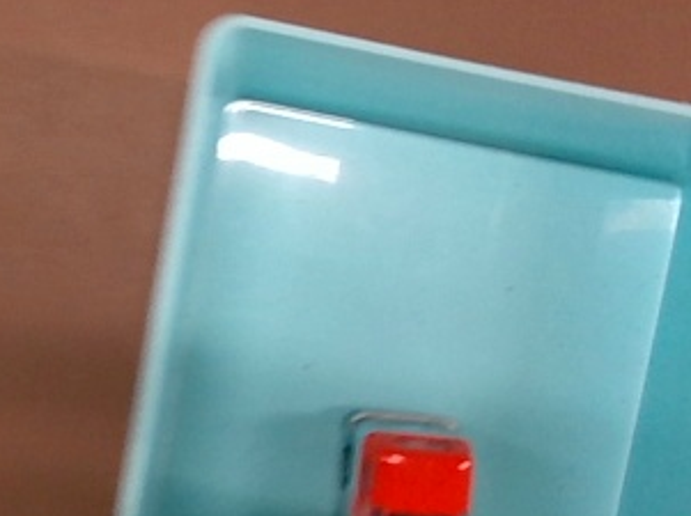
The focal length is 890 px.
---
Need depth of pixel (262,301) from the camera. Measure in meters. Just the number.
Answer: 0.414
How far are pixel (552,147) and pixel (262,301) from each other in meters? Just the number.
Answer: 0.150
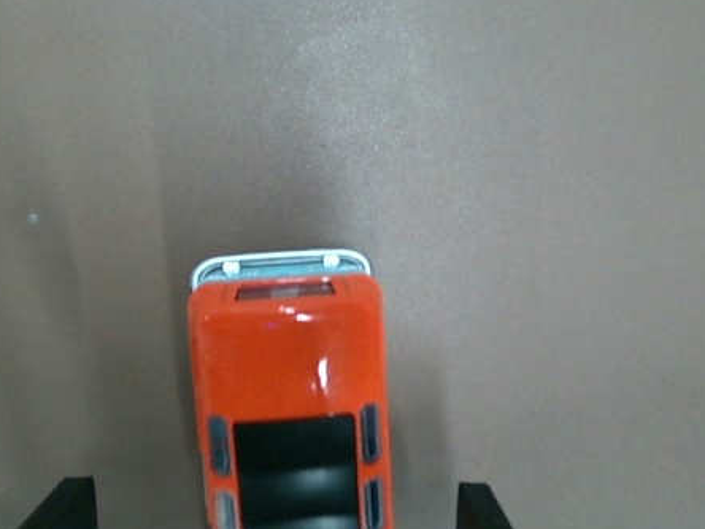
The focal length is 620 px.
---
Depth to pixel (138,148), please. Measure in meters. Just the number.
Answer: 0.178
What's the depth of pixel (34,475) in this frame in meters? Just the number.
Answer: 0.185
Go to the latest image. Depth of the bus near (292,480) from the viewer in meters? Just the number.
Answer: 0.140
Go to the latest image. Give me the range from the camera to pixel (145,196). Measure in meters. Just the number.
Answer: 0.180
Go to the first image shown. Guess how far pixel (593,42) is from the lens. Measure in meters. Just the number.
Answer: 0.441
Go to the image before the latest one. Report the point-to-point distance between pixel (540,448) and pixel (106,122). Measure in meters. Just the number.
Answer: 0.257
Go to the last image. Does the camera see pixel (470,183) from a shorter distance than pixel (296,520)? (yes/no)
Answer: no
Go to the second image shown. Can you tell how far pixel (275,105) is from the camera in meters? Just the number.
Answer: 0.183
